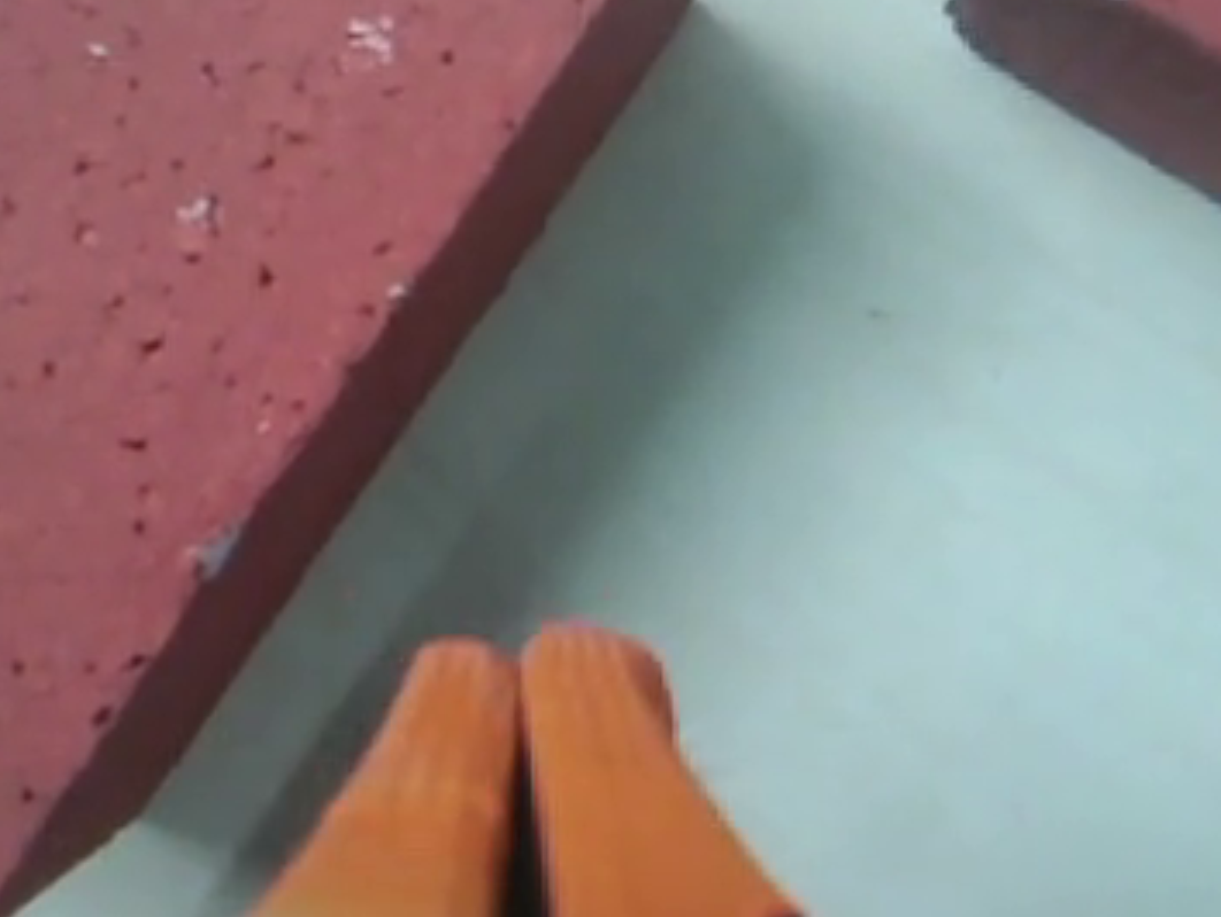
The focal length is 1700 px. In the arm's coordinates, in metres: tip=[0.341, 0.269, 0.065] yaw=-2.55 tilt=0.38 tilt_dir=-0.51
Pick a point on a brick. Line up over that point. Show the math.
Brick: at (32, 43)
Going straight down, the gripper lands at: (646, 574)
Error right in the picture ≈ -0.055 m
Error up in the picture ≈ 0.056 m
Picture right, in the arm's axes = (cos(yaw), sin(yaw)) = (cos(-2.55), sin(-2.55)) = (-0.830, -0.558)
Picture up, in the arm's axes = (-sin(yaw), cos(yaw)) = (0.558, -0.830)
Move = error right × picture right + error up × picture up = -0.055 × (-0.830, -0.558) + 0.056 × (0.558, -0.830) = (0.077, -0.016) m
Goal = tip + move = (0.341, 0.269) + (0.077, -0.016) = (0.418, 0.253) m
Distance to move = √(0.077² + (-0.016)²) = 0.079 m
Lined up already (within 0.02 m)? 0.079 ≥ 0.02, so no
